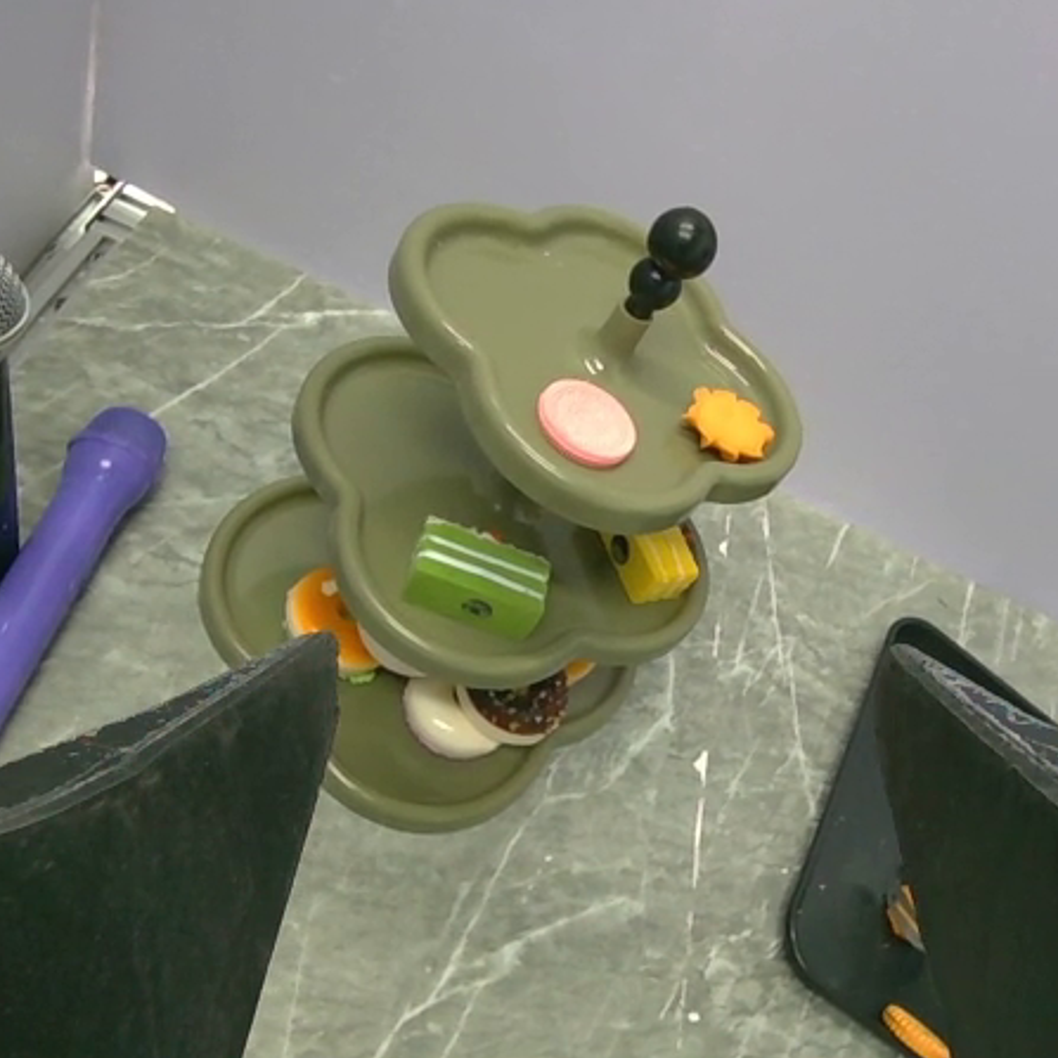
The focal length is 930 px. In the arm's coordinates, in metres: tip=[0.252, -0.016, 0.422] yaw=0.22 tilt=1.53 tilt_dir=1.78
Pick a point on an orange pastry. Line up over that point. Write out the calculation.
Orange pastry: pixel (730, 427)
Where the gripper would land: (229, 1039)
Offset right in the image ~ 0.120 m
Offset up in the image ~ 0.227 m
Image right, in the arm's axes = (cos(yaw), sin(yaw)) = (cos(0.22), sin(0.22)) = (0.976, 0.218)
Image up, in the arm's axes = (-sin(yaw), cos(yaw)) = (-0.218, 0.976)
Move = offset right * image right + offset up * image up = 0.120 * (0.976, 0.218) + 0.227 * (-0.218, 0.976) = (0.068, 0.248) m
New position = tip + move = (0.252, -0.016) + (0.068, 0.248) = (0.320, 0.232) m
Length of the move = sqrt(0.068**2 + 0.248**2) = 0.257 m
Lined up before the move (within 0.02 m)? 0.257 >= 0.02, so no
